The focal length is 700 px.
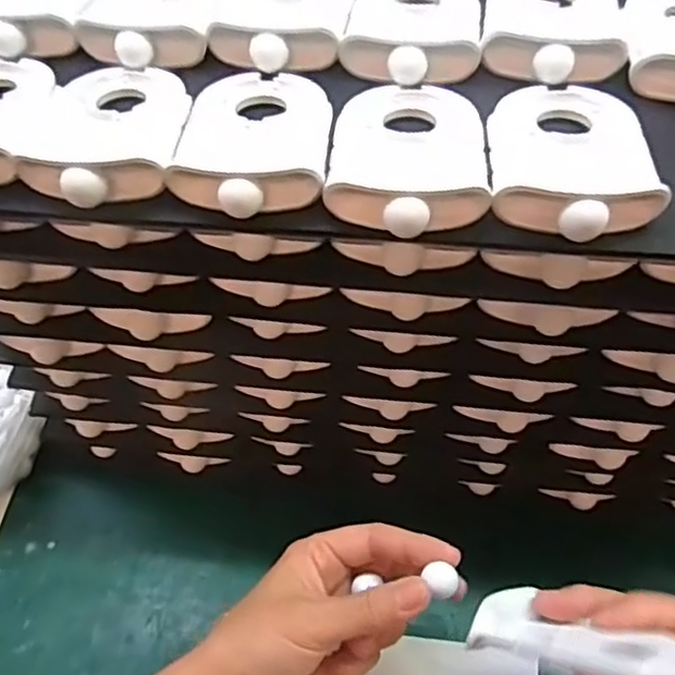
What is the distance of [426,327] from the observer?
0.320 meters

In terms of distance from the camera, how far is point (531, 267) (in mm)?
282

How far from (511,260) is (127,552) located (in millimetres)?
277

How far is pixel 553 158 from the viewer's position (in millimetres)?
281

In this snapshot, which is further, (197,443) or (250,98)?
(197,443)

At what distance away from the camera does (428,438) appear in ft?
1.395

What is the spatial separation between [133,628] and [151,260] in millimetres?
211

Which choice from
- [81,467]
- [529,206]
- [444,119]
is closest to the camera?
[529,206]

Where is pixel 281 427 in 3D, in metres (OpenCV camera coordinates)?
(-0.032, 0.052, 0.389)

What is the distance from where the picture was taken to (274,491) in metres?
0.423

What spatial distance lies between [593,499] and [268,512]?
196 millimetres

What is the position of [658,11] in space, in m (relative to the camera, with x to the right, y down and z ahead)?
(0.140, -0.139, 0.340)

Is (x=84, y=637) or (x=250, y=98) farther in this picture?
(x=84, y=637)

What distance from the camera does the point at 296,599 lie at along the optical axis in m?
0.304

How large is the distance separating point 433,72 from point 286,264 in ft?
0.328

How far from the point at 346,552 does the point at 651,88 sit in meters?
0.238

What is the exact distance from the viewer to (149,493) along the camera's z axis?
0.424m

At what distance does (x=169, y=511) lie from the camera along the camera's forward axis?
0.419 meters

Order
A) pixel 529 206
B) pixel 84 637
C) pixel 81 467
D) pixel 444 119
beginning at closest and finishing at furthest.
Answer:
1. pixel 529 206
2. pixel 444 119
3. pixel 84 637
4. pixel 81 467

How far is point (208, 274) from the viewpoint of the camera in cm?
31.6

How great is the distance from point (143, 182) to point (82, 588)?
24.6 centimetres

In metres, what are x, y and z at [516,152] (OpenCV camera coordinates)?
(0.067, -0.067, 0.282)

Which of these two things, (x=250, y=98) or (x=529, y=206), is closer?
(x=529, y=206)
